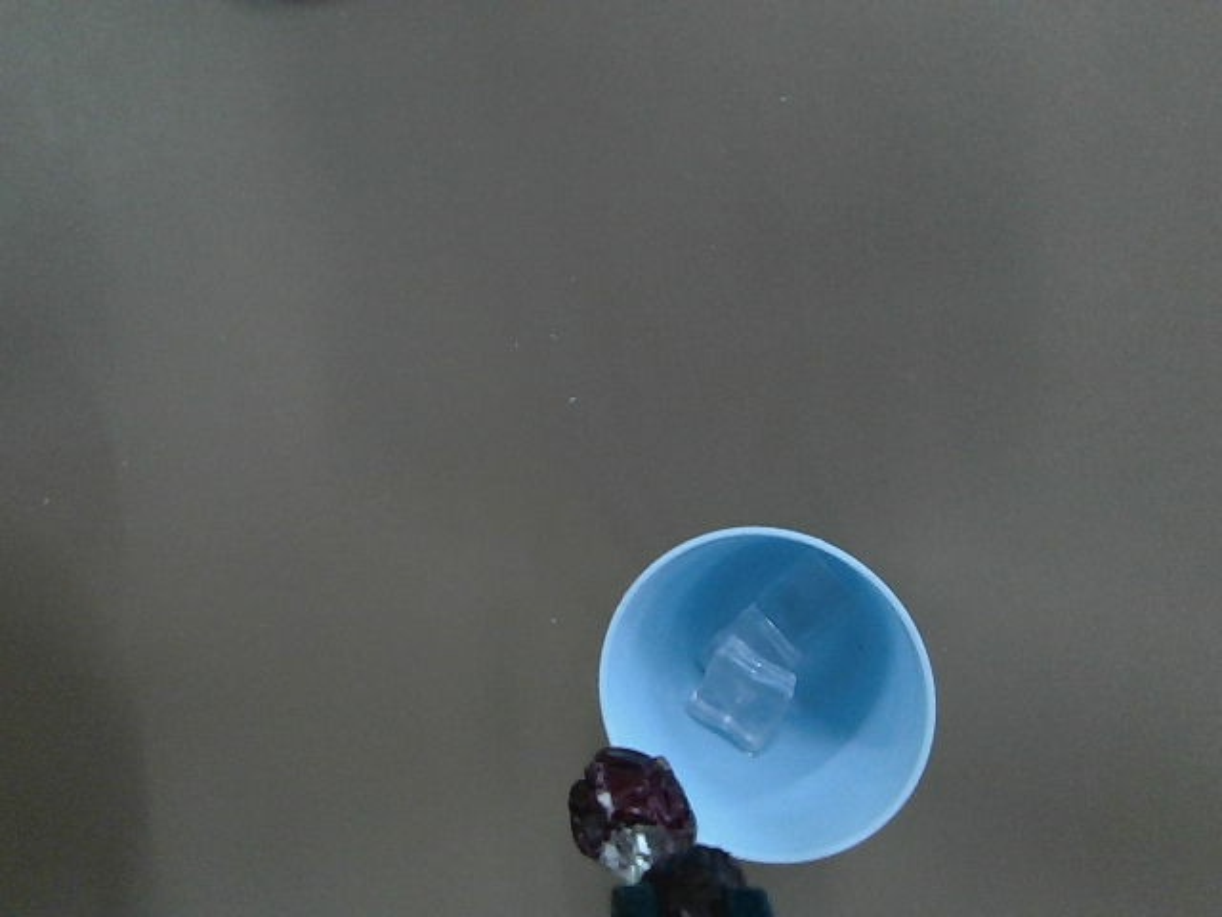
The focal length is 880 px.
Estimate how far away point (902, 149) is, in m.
0.27
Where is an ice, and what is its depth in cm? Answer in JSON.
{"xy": [745, 696], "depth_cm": 27.0}
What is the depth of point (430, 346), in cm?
31.4
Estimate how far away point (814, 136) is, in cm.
28.0
